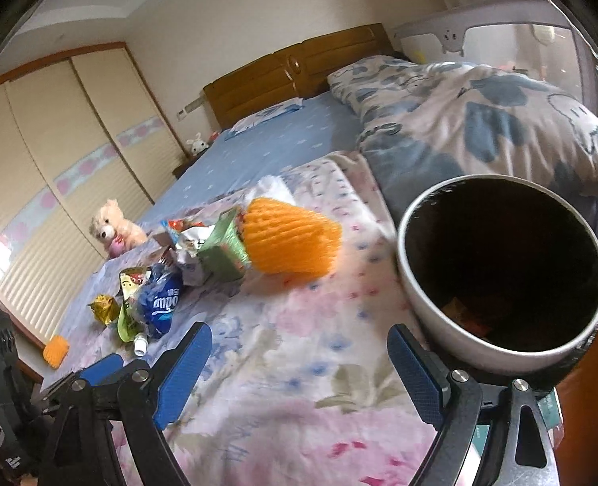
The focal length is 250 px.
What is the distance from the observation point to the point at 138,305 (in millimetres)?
226

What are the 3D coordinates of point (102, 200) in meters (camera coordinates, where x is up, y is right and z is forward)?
(0.347, -1.484, 1.398)

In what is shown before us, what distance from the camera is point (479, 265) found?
0.23 m

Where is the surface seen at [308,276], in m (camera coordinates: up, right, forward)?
(-0.030, 0.009, 0.221)

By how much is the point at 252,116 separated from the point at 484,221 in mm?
2161

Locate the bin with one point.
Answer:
[500, 271]

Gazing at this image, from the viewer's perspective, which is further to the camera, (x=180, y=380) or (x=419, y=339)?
(x=419, y=339)

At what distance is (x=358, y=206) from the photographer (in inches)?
10.81

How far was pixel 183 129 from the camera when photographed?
7.400 ft

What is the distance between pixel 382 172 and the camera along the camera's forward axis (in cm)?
31.9

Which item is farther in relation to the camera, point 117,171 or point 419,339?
point 117,171

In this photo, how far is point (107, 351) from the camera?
26.2 cm

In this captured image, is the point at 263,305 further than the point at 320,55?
No

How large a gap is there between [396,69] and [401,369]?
5.365ft

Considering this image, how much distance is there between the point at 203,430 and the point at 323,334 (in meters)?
0.12

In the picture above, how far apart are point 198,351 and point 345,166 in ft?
1.17

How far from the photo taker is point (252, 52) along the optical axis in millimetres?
1737

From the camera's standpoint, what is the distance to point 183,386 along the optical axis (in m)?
0.07
